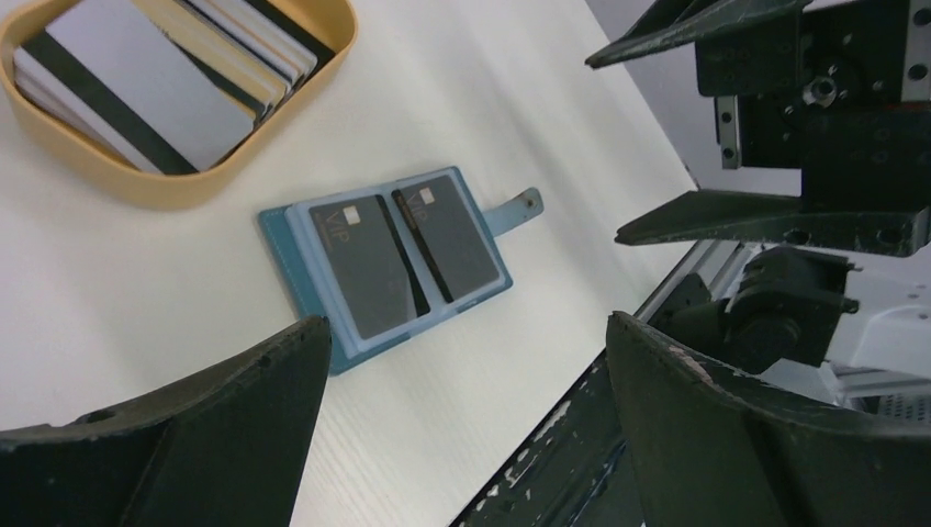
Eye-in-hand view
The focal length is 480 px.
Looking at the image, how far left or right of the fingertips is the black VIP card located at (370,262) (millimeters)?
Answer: 61mm to the left
